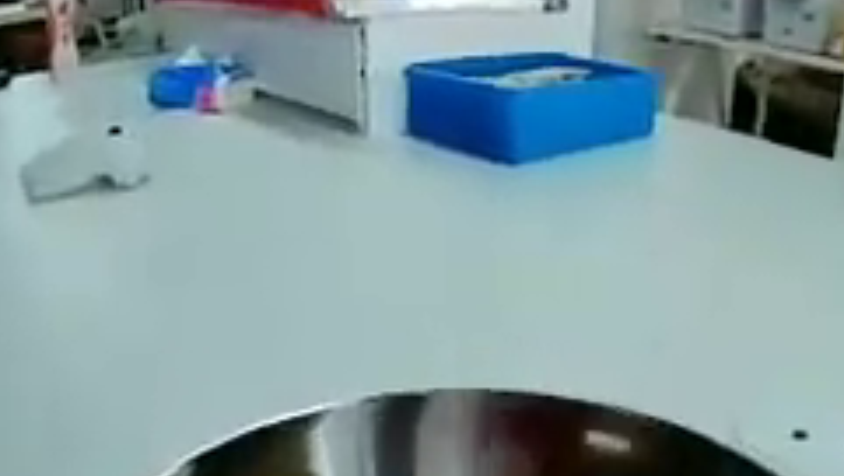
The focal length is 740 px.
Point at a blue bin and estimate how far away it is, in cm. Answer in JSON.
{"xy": [453, 99], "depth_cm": 81.9}
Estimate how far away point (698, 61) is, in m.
2.852
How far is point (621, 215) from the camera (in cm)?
65.4
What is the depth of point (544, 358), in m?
0.424
